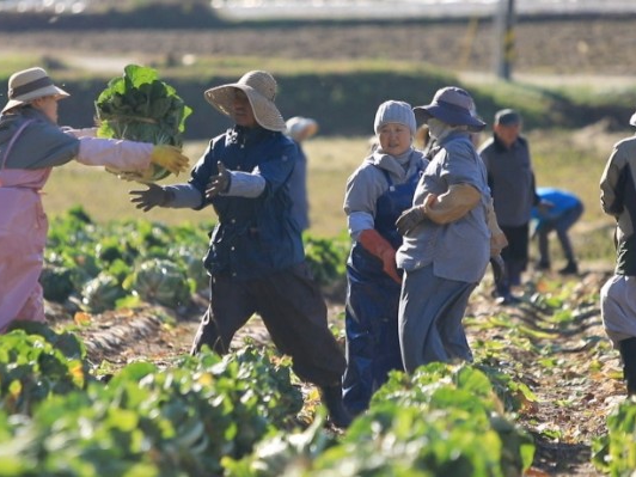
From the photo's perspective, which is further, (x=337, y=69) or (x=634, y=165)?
(x=337, y=69)

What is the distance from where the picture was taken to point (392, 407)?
12594 mm

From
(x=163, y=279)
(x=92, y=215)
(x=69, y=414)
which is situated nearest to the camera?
(x=69, y=414)

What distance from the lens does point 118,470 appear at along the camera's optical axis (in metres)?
10.4

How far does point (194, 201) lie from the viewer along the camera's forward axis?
17.4m

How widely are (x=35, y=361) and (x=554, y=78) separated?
64818 mm

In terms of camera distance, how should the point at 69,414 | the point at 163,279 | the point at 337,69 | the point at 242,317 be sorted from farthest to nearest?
the point at 337,69
the point at 163,279
the point at 242,317
the point at 69,414

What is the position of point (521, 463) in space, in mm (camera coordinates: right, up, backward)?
(797, -879, -14424)

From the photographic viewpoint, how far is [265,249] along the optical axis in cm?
1758

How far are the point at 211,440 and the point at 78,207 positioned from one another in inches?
1019

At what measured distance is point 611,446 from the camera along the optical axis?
1471cm

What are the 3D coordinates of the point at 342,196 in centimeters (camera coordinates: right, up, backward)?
(34, 59, -5178)

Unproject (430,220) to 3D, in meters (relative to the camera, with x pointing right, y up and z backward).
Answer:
(0.53, 0.08, -17.34)

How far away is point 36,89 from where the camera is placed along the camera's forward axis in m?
16.3

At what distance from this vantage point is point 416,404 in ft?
45.5

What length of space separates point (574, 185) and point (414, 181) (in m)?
33.1

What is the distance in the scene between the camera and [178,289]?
2925 centimetres

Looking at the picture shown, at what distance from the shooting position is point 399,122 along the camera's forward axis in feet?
60.0

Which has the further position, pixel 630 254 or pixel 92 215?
pixel 92 215

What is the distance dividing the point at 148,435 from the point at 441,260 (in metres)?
4.90

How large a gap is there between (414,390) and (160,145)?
2984 mm

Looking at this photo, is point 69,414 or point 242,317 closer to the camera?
point 69,414

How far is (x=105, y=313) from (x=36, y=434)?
16.7 metres
